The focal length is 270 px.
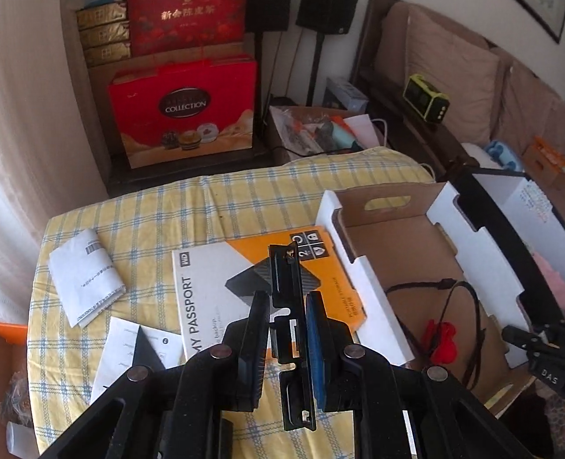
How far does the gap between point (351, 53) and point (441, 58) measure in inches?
15.04

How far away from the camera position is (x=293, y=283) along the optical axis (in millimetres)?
123

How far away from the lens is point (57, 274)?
0.225 m

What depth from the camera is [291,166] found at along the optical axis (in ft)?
1.210

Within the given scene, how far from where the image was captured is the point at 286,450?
162 mm

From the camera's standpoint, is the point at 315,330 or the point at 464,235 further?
the point at 464,235

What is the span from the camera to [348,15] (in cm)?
69.5

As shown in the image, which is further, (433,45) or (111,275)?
(433,45)

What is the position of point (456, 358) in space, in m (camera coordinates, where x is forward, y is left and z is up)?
(0.217, -0.180, -0.134)

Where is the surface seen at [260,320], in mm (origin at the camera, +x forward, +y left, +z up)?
(92, 8, -32)

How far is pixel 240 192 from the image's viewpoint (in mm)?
336

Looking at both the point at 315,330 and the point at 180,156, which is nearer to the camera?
the point at 315,330

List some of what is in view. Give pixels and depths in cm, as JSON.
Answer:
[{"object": "long black plastic bracket", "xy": [286, 268], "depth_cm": 12.7}, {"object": "open cardboard tray", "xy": [402, 255], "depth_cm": 29.7}, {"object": "yellow checked tablecloth", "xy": [183, 207], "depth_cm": 30.8}]

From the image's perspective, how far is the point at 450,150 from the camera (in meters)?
0.550

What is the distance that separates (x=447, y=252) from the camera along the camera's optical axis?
0.306 m

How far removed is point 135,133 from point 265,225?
450 mm

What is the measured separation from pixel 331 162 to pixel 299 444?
1.153 ft

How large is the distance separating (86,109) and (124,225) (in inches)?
16.52
